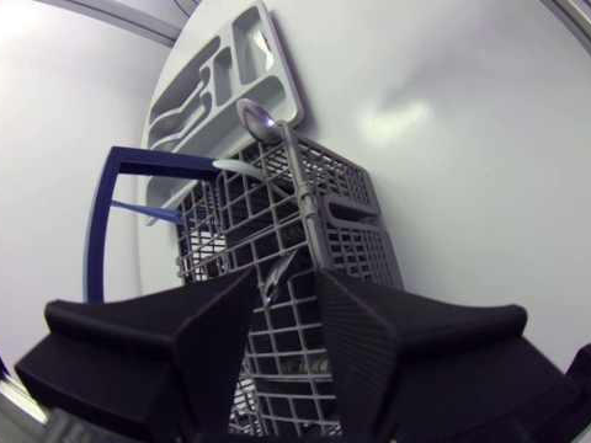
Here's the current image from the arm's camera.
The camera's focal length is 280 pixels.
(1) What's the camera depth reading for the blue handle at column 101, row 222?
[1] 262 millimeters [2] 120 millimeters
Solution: 2
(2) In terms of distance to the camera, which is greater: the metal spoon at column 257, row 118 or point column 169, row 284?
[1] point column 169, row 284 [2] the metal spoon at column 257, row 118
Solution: 1
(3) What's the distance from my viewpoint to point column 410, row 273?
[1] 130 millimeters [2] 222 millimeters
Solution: 2
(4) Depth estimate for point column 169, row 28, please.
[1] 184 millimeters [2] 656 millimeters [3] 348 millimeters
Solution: 2
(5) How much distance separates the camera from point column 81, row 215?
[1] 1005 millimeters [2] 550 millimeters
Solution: 2
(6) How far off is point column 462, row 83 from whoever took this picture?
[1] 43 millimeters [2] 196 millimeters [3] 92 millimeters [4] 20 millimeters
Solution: 2
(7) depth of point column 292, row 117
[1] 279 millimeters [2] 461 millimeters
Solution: 1
